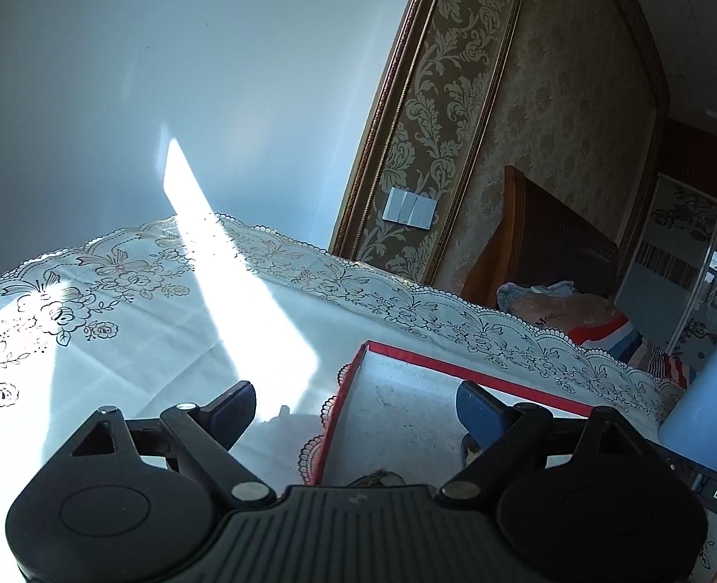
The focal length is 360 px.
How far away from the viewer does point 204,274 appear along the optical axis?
42.8cm

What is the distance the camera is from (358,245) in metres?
0.936

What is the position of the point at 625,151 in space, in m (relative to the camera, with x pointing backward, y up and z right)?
(-1.789, 0.951, 1.794)

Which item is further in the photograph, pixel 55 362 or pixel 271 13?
pixel 271 13

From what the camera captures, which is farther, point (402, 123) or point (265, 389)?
point (402, 123)

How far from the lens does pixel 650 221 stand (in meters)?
2.679

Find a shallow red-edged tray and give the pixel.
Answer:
[351,388]

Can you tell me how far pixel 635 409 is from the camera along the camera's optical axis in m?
0.442

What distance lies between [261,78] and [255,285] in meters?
0.520

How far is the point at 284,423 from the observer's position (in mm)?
249

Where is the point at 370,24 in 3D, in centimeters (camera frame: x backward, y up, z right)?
(-70.3, 65.2, 2.9)

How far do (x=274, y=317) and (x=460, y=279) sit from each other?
1036mm

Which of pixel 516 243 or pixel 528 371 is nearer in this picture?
pixel 528 371

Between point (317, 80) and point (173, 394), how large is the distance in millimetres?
753

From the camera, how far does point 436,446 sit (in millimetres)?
273

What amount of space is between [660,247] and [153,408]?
13.065 ft

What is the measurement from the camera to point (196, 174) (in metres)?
0.713

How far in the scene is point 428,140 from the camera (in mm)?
896
